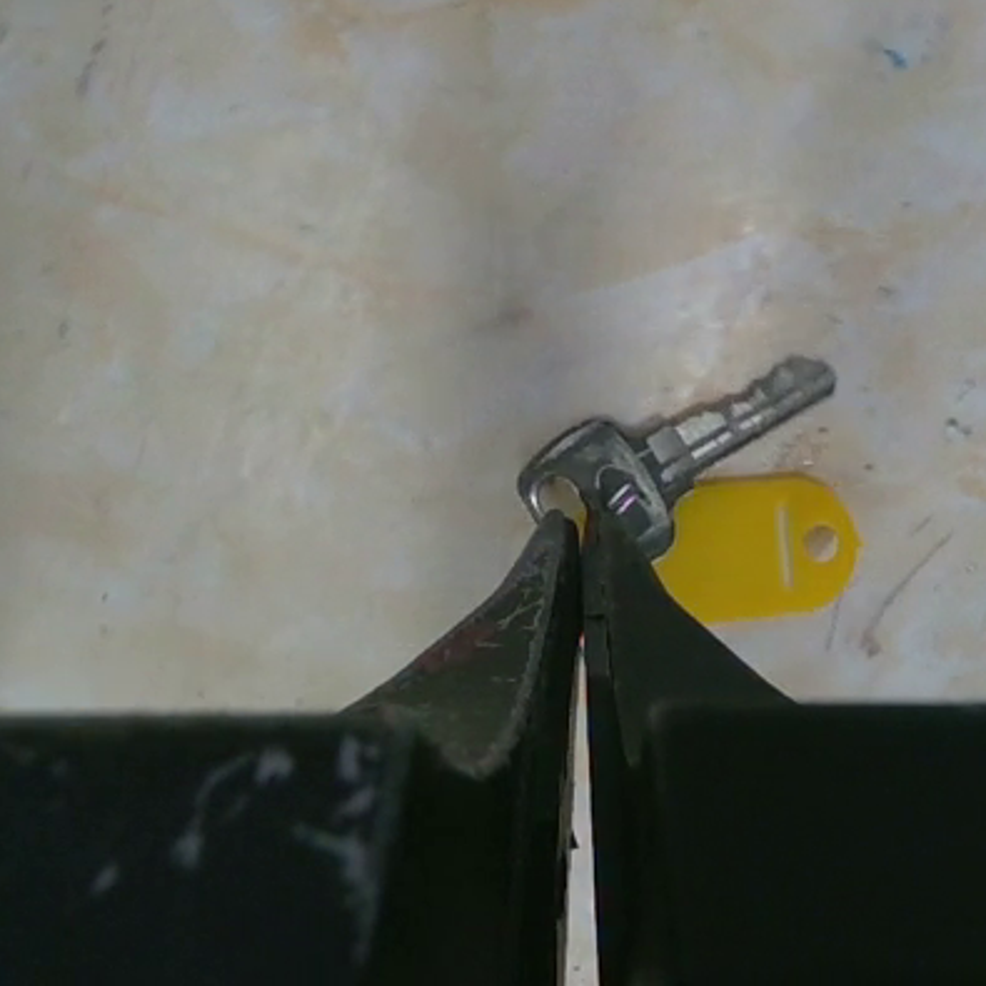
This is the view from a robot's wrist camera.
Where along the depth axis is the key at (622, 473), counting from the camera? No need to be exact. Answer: About 16 cm from the camera.
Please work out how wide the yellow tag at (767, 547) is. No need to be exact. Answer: About 3 cm.
